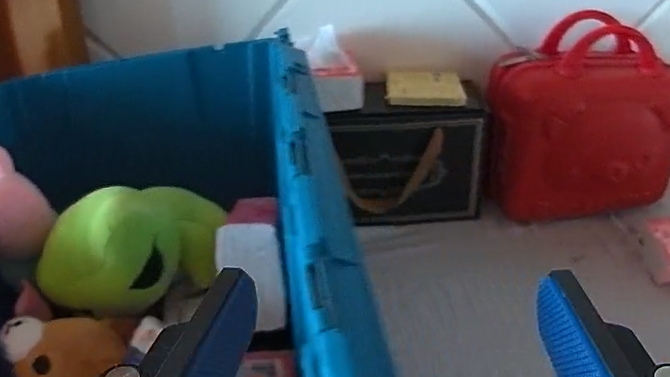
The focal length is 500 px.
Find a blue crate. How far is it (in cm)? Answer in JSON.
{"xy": [327, 304], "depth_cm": 20.8}
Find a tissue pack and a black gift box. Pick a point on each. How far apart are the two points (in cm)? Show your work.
Tissue pack: pixel (337, 76), depth ≈ 61.5 cm
Black gift box: pixel (417, 158), depth ≈ 66.9 cm
Difference in the image plane ≈ 14.3 cm
Depth difference = 66.9 − 61.5 = 5.4 cm
Distance = √(difference in the image plane² + depth difference²) = √(14.3² + 5.4²) = 15.3 cm
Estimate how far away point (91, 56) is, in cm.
66.4
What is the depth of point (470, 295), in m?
0.61
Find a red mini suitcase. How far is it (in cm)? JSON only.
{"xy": [588, 125], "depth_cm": 62.6}
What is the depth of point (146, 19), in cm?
65.2
